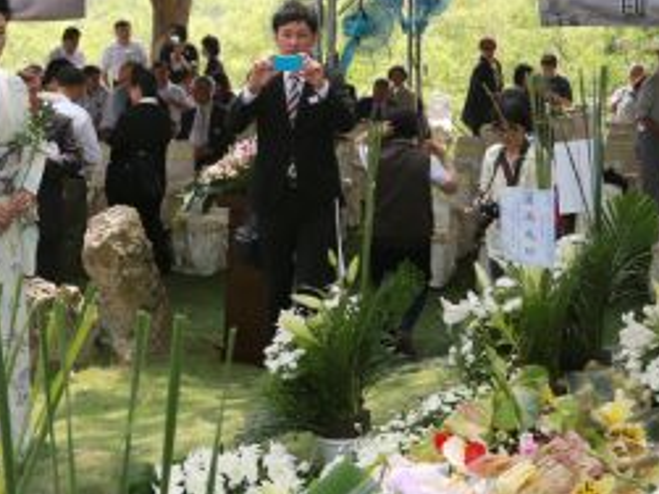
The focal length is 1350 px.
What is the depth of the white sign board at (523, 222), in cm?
383.0
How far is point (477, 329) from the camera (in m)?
3.920
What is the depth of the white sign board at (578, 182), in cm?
418.4
